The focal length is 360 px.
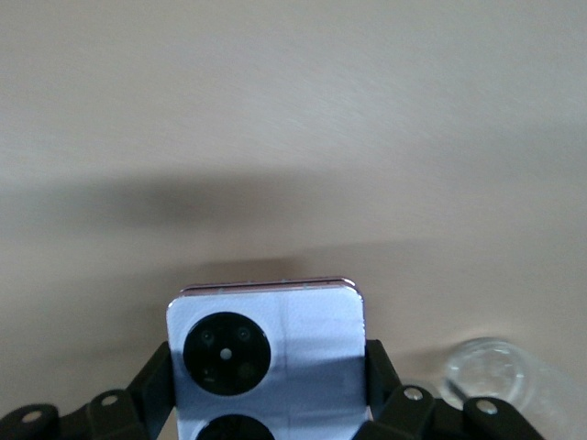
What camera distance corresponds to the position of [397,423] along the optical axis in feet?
0.301

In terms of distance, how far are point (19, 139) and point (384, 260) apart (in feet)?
0.671

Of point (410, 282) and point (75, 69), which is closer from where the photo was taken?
point (75, 69)

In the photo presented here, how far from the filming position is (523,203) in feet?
0.678

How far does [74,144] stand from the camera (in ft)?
0.596

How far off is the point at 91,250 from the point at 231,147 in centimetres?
9.5

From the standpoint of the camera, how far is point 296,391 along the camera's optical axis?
0.431 feet

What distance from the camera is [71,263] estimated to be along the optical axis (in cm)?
19.2

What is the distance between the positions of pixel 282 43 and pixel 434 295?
166 mm

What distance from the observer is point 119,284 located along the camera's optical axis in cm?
19.6

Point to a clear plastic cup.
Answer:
[491,371]

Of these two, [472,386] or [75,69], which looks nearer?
[75,69]

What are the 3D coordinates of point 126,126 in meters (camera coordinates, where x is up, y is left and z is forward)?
(0.049, 0.087, 0.182)

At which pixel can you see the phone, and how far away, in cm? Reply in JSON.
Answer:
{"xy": [267, 358], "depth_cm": 12.9}

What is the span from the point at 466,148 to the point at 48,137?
8.78 inches

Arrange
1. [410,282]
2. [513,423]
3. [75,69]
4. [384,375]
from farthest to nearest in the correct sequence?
[410,282]
[75,69]
[384,375]
[513,423]

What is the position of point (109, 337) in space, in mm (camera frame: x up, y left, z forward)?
(-67, 106, 202)

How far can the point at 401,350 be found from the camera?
21.8 centimetres

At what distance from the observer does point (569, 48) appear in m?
0.192
